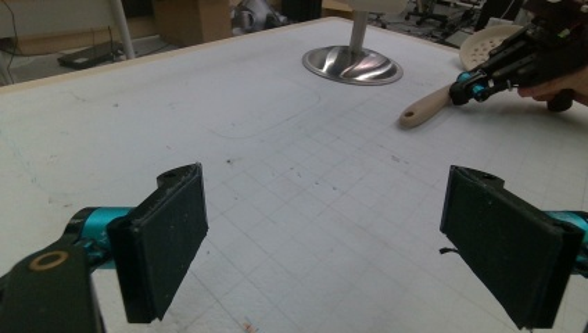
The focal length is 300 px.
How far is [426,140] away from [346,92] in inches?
4.72

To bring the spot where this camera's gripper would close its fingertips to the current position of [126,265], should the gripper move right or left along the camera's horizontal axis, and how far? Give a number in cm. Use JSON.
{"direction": "left", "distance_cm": 4.5}

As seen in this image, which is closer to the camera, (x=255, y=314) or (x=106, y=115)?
(x=255, y=314)

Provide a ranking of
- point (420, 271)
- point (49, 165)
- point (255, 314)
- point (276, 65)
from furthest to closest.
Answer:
1. point (276, 65)
2. point (49, 165)
3. point (420, 271)
4. point (255, 314)

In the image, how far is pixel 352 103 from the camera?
35.0 cm

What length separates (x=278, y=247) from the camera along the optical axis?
18.8cm

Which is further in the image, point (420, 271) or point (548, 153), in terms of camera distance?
point (548, 153)

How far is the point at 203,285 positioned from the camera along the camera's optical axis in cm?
16.5

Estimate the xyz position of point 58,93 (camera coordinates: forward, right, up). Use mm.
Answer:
(321, -254, 78)

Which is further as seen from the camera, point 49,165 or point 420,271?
point 49,165

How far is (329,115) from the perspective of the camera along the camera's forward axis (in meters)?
0.323

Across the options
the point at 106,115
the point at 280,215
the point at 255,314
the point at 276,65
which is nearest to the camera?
the point at 255,314

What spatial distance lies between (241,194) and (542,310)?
18.3 centimetres

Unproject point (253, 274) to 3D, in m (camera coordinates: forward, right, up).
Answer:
(0.173, -0.024, -0.062)

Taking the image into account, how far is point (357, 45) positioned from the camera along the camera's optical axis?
1.450 feet

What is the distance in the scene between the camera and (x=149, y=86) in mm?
348

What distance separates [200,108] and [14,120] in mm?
166

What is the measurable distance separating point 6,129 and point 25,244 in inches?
5.95

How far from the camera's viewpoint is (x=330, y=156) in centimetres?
26.7

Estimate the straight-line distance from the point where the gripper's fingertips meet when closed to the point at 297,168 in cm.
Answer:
13.6

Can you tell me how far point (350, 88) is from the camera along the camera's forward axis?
38.2 cm

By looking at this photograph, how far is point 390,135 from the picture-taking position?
0.301 m

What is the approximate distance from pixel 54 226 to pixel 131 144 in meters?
0.091

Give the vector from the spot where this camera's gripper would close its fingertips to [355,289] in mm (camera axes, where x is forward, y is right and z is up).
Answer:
(56, 25, -62)

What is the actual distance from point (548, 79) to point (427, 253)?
0.259 m

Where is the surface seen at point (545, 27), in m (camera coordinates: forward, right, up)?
(0.301, 0.253, 0.140)

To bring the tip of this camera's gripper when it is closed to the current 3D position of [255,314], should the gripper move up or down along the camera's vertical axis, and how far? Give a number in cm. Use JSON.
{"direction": "down", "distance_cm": 6.9}
